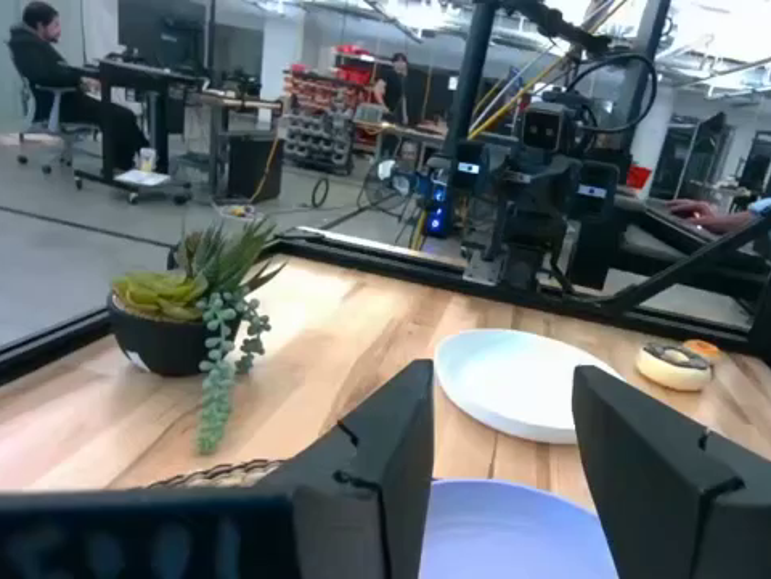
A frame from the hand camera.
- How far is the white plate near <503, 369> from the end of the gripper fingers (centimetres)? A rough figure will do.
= 36
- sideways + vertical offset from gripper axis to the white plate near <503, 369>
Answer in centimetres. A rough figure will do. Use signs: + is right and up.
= 2, -16
